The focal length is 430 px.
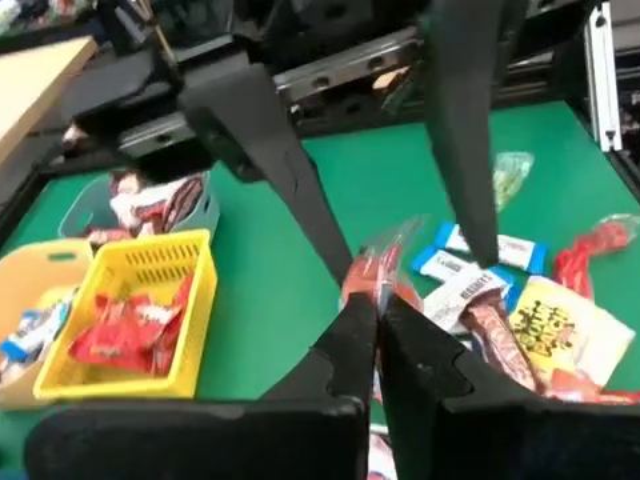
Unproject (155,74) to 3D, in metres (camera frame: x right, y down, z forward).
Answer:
(-0.051, -0.051, 0.134)

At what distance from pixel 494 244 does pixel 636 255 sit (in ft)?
1.048

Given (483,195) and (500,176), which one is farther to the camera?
(500,176)

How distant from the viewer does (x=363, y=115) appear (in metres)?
0.562

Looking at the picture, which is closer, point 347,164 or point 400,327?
point 400,327

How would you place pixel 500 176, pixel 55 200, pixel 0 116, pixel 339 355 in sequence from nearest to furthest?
pixel 339 355 → pixel 500 176 → pixel 55 200 → pixel 0 116

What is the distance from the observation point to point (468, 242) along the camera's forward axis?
0.128 m

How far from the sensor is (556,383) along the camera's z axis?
0.950 ft

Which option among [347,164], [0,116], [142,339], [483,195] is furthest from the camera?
[0,116]

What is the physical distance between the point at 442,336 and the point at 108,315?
0.358m

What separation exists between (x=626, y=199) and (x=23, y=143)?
890 mm

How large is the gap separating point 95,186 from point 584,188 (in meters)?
0.520

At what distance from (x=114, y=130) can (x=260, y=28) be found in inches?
2.43

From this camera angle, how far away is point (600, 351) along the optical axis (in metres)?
0.295

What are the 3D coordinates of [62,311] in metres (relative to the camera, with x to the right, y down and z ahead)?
(-0.241, 0.067, 0.400)

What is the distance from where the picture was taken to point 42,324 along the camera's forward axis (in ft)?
1.329

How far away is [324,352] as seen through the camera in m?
0.074

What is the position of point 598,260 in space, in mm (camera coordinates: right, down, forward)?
(235, 18, 362)

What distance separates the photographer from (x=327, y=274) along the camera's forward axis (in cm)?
41.0

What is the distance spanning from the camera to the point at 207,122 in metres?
0.136

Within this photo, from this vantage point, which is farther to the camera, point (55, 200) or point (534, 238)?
point (55, 200)

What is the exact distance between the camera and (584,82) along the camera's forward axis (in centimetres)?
50.3

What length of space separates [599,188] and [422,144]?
0.192 meters
